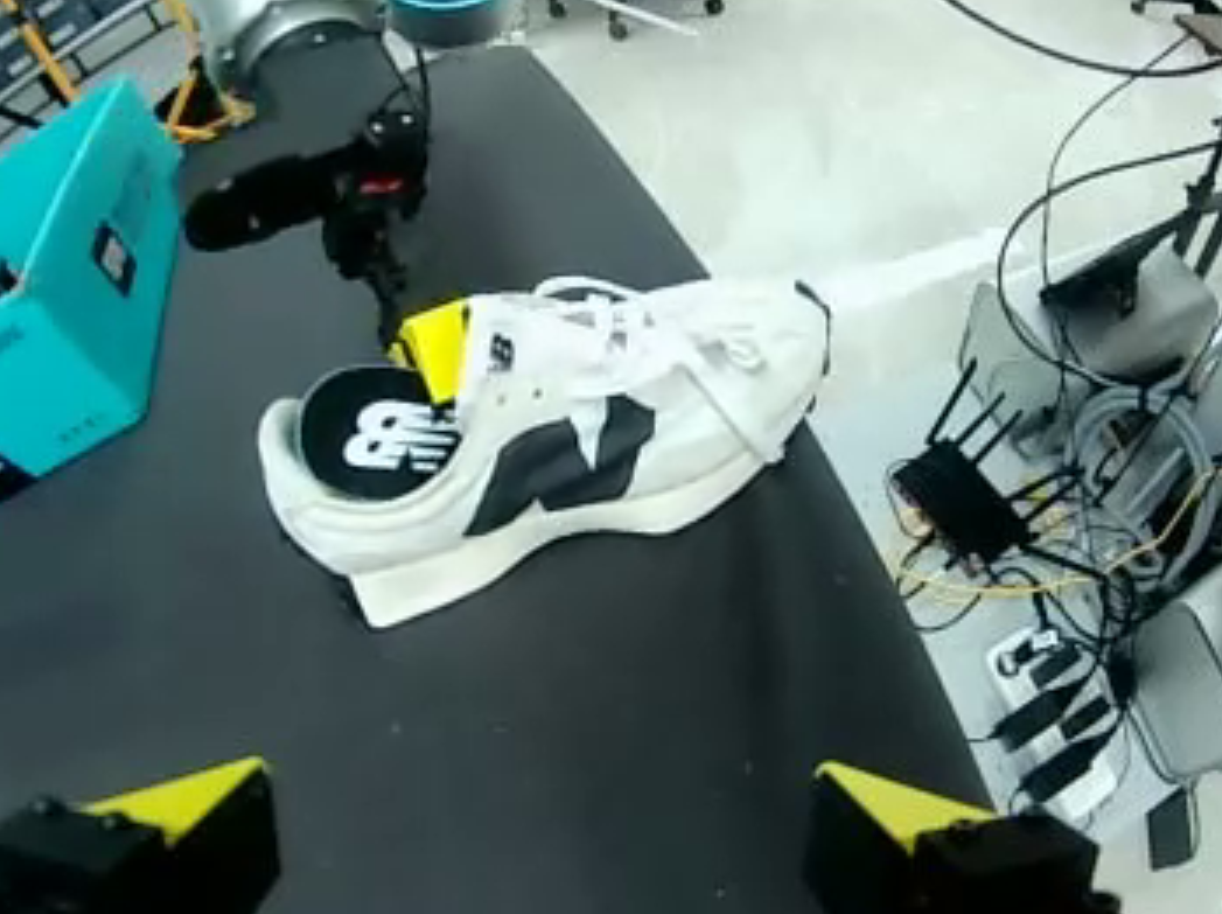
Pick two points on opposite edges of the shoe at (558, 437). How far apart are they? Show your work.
Physical size ≈ 11.9 cm
Opposite edges: (510, 294), (590, 530)
Size in pixels = √((590 - 510)² + (530 - 294)²) = 249 px
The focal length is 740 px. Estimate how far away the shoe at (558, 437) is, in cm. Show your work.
Distance = focal length × physical size / size in pixels = 740 × 11.9 / 249 = 35.4 cm
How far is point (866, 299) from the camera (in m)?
1.345
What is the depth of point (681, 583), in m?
0.348
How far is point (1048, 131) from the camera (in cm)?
147.1
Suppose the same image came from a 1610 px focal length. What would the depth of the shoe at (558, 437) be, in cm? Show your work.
Distance = focal length × physical size / size in pixels = 1610 × 11.9 / 249 = 76.9 cm
